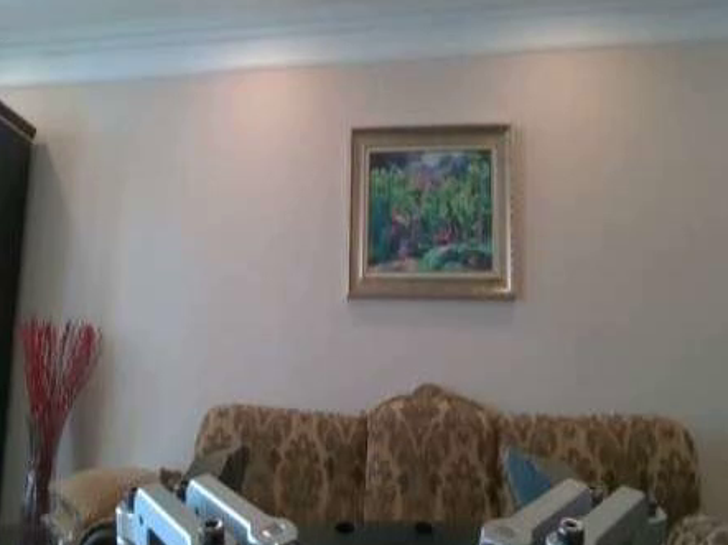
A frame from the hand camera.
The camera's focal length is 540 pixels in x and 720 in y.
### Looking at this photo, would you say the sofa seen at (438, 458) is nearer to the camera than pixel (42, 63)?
yep

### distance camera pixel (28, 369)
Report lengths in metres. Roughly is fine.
About 2.55 metres.

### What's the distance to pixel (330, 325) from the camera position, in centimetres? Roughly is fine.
Somewhere near 268 centimetres.

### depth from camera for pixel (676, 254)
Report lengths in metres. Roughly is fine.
About 2.55 metres.

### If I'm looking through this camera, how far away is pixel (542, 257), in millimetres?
That's 2630 millimetres.

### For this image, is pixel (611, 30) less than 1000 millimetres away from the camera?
nope

